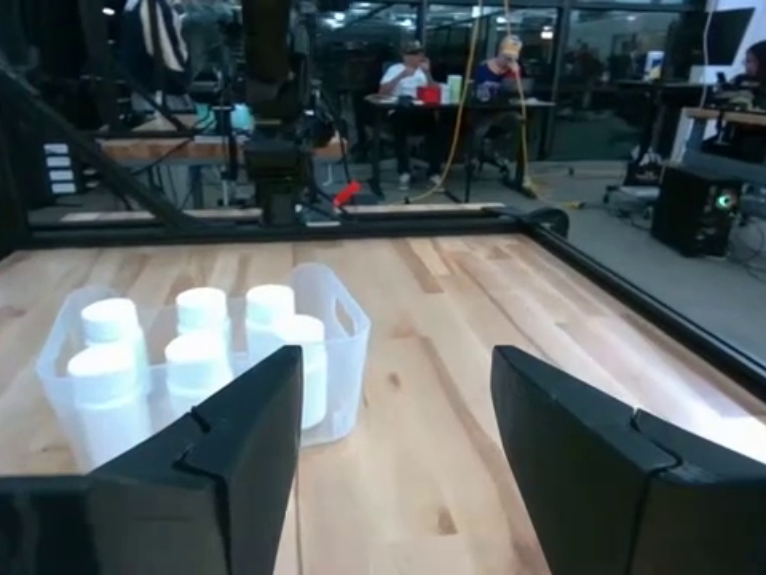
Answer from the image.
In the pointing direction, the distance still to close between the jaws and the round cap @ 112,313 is 7 inches.
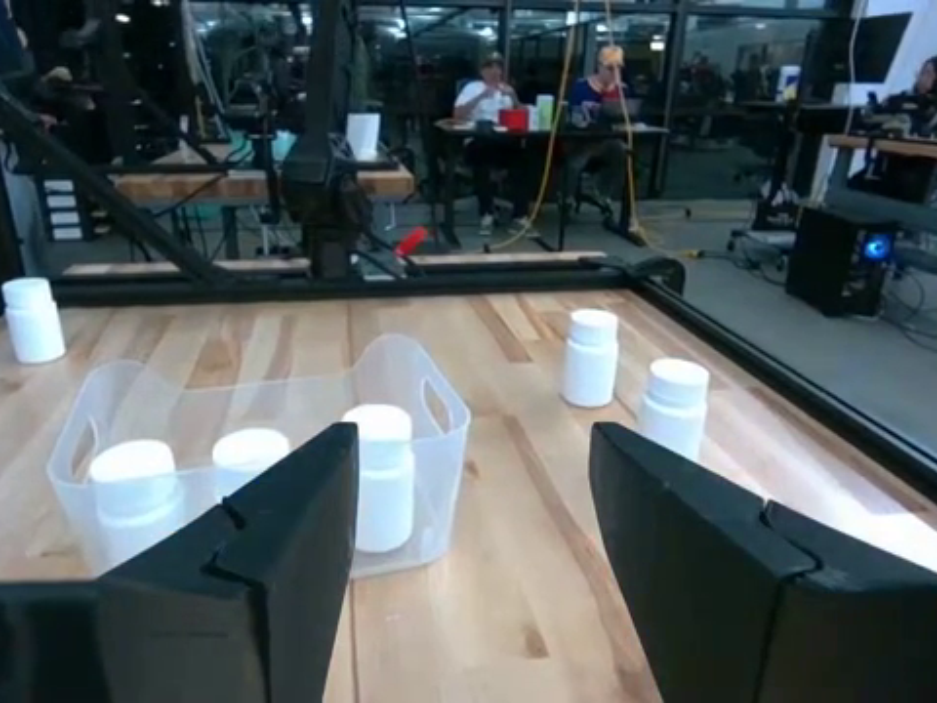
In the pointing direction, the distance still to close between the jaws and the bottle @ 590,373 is 14 inches.
